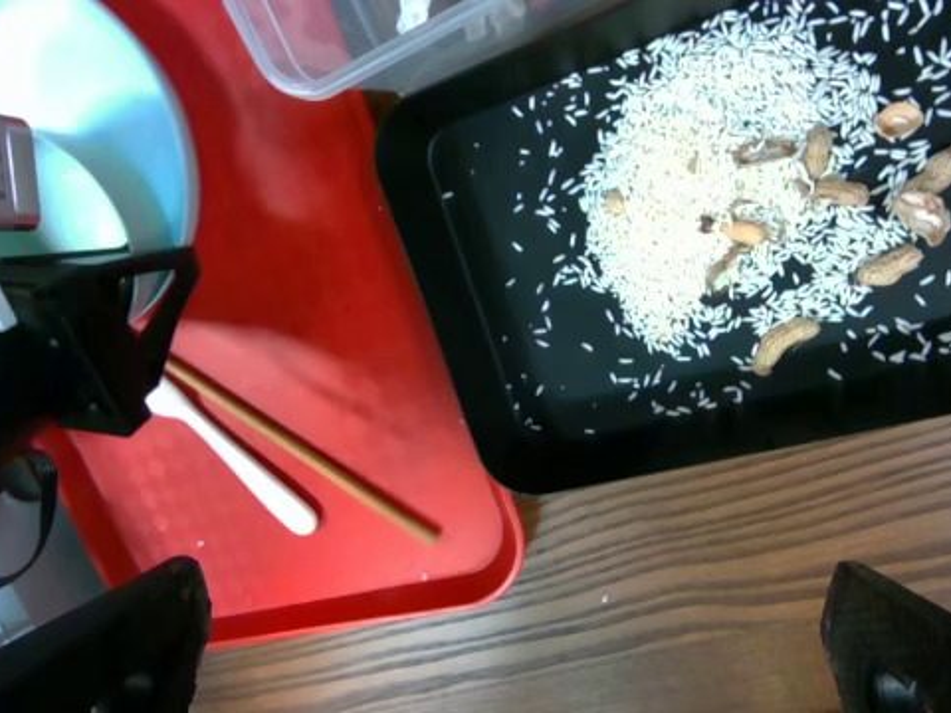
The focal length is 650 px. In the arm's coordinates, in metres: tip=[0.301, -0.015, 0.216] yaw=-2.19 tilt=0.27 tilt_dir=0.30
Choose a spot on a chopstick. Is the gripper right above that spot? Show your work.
Chopstick: pixel (254, 418)
Spot straight below the gripper: (619, 308)
Offset right in the image ≈ -0.207 m
Offset up in the image ≈ -0.075 m
Image right, in the arm's axes = (cos(yaw), sin(yaw)) = (cos(-2.19), sin(-2.19)) = (-0.580, -0.814)
Image up, in the arm's axes = (-sin(yaw), cos(yaw)) = (0.814, -0.580)
Move = offset right × image right + offset up × image up = -0.207 × (-0.580, -0.814) + (-0.075) × (0.814, -0.580) = (0.059, 0.212) m
Target = tip + move = (0.301, -0.015) + (0.059, 0.212) = (0.360, 0.197) m
Length of the move = √(0.059² + 0.212²) = 0.220 m
Lined up (within 0.02 m)? 0.220 ≥ 0.02, so no
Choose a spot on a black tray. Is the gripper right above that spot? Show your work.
Black tray: pixel (452, 135)
Spot straight below the gripper: (619, 308)
Offset right in the image ≈ -0.081 m
Offset up in the image ≈ 0.080 m
Image right, in the arm's axes = (cos(yaw), sin(yaw)) = (cos(-2.19), sin(-2.19)) = (-0.580, -0.814)
Image up, in the arm's axes = (-sin(yaw), cos(yaw)) = (0.814, -0.580)
Move = offset right × image right + offset up × image up = -0.081 × (-0.580, -0.814) + 0.080 × (0.814, -0.580) = (0.112, 0.020) m
Target = tip + move = (0.301, -0.015) + (0.112, 0.020) = (0.413, 0.005) m
Length of the move = √(0.112² + 0.020²) = 0.114 m
Lined up (within 0.02 m)? 0.114 ≥ 0.02, so no
